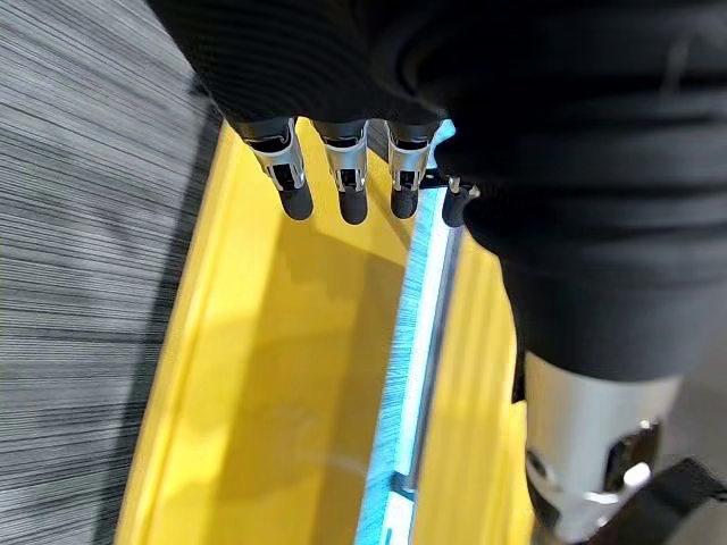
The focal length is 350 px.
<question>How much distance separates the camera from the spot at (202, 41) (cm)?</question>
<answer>6.9 cm</answer>
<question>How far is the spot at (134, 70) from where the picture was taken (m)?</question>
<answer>0.469 m</answer>
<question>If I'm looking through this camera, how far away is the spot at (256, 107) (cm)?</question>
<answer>8.9 cm</answer>
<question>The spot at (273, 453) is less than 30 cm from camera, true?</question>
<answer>no</answer>
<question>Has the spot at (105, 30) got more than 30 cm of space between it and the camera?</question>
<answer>yes</answer>
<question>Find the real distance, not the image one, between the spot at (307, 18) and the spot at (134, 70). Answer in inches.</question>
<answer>22.2 in</answer>
